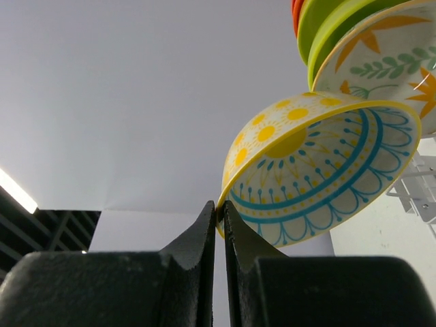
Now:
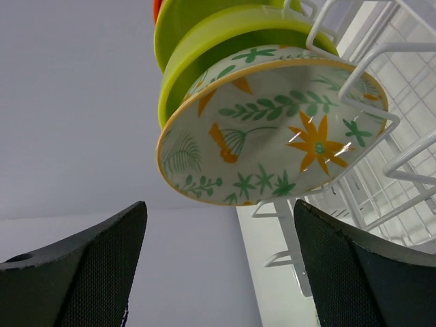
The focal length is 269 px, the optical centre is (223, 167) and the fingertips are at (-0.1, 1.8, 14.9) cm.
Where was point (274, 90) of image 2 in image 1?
[399, 48]
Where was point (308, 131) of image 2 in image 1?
[429, 84]
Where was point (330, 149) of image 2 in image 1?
out of view
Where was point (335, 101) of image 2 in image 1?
out of view
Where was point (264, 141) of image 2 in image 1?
[386, 96]
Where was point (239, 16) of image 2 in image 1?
out of view
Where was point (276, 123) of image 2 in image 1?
[397, 81]
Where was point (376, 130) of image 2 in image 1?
out of view
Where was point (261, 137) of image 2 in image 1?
[383, 93]
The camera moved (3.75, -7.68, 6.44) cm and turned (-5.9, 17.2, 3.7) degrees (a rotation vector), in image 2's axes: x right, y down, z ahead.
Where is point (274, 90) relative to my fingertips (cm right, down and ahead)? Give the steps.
Match in image 1: (399, 48)
Lens distortion: small
Corrected for the turn = (399, 48) rotated by (5.9, -17.2, -3.7) degrees = (298, 24)
Parallax in y = 24 - 90 = -66 px
Pixels from centre = 24 - 167 = -143 px
Depth = (focal length × move down - pixels from centre × move ahead) / parallax = (269 × (-7.68) - (-143) × 6.44) / (-66) = (-2065.92 - (-920.92)) / (-66) = -1145 / (-66) = 17.3 cm
Right of the camera = (x - centre x) × depth / focal length = (274 - 223) × 17.3 / 269 = 3.3 cm
Down from the camera = (y - centre y) × depth / focal length = (90 - 167) × 17.3 / 269 = -5.0 cm
Offset = (right, down, depth) - fingertips = (3.3, -5.0, 17.3) - (-0.1, 1.8, 14.9) = (3.4, -6.8, 2.4) cm
Between the fingers? no
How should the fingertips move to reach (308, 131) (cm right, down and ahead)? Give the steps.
Match in image 1: (429, 84)
Lens distortion: small
Corrected for the turn = (429, 84) rotated by (5.9, -17.2, -3.7) degrees = (321, 59)
Parallax in y = 59 - 131 = -72 px
Pixels from centre = 59 - 167 = -108 px
Depth = (focal length × move down - pixels from centre × move ahead) / parallax = (269 × (-7.68) - (-108) × 6.44) / (-72) = (-2065.92 - (-695.52)) / (-72) = -1370.4 / (-72) = 19.0 cm
Right of the camera = (x - centre x) × depth / focal length = (308 - 223) × 19.0 / 269 = 6.0 cm
Down from the camera = (y - centre y) × depth / focal length = (131 - 167) × 19.0 / 269 = -2.5 cm
Offset = (right, down, depth) - fingertips = (6.0, -2.5, 19.0) - (-0.1, 1.8, 14.9) = (6.1, -4.3, 4.1) cm
Between the fingers? no
